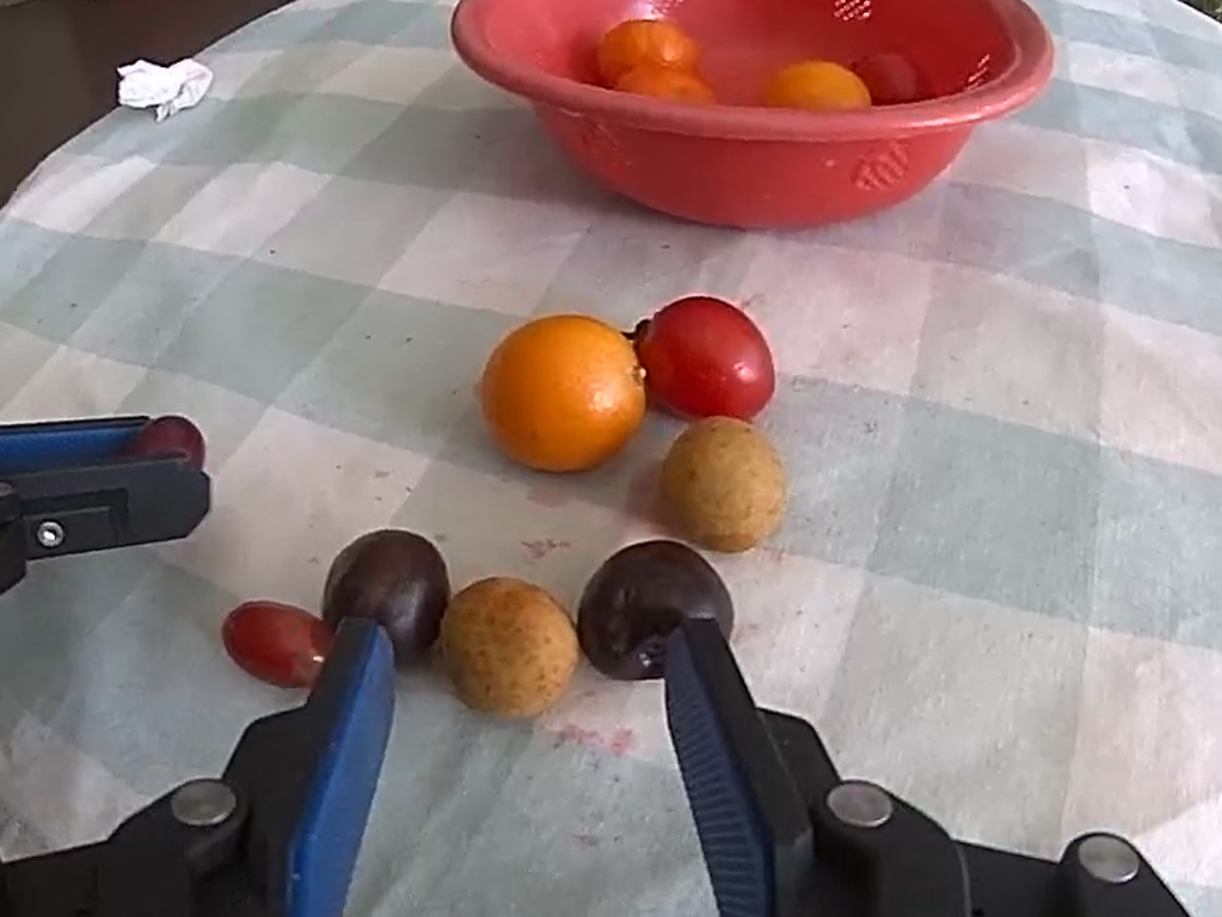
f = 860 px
Q: Claim one: the red tomato near (705, 358) sits left of the brown round fruit near (510, 643). Claim two: the red tomato near (705, 358) sits right of the brown round fruit near (510, 643). Which claim is false, the first claim or the second claim?
[1] the second claim
[2] the first claim
A: [2]
Q: If a visual-servo error is the brown round fruit near (510, 643)'s pixel position minus the red tomato near (705, 358)'s, does the x part of that error point left or right?
[1] right
[2] left
A: [2]
